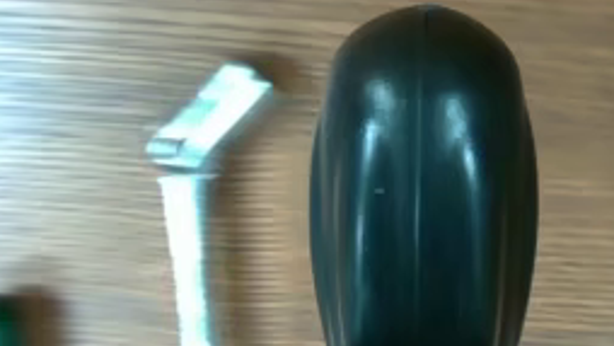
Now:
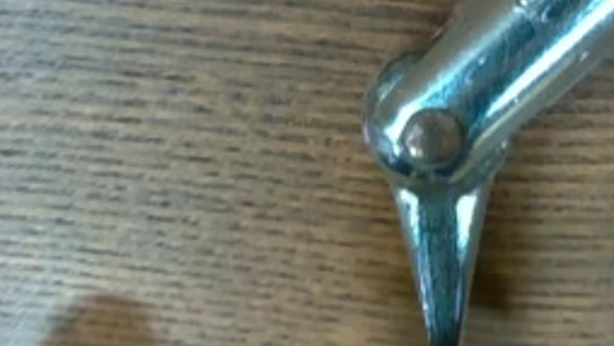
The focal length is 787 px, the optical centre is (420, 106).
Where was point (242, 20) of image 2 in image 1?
[105, 107]
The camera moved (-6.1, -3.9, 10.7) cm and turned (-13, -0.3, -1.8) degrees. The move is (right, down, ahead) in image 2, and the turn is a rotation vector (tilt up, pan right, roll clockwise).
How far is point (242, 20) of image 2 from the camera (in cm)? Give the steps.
Match in image 1: (105, 107)
Lens distortion: small
Corrected for the turn = (105, 107) rotated by (13, 0.3, 1.8) degrees = (104, -85)
Parallax in x = 104 - 242 = -138 px
Pixels from centre = 104 - 420 = -316 px
Depth = (focal length * move right - pixels from centre * move ahead) / parallax = (787 * (-6.1) - (-316) * 10.7) / (-138) = (-4800.7 - (-3381.2)) / (-138) = -1419.5 / (-138) = 10.3 cm
